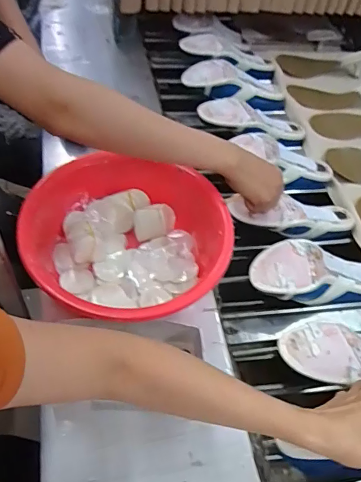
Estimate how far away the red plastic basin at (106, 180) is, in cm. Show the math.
Edges: (17, 236), (234, 236)
Real size ~ 31.1 cm
Size in pixels = 234 - 17 = 217 px
Focal length ~ 420 px
Distance from the camera = focal length * real size / size in pixels = 420 * 31.1 / 217 = 60.2 cm
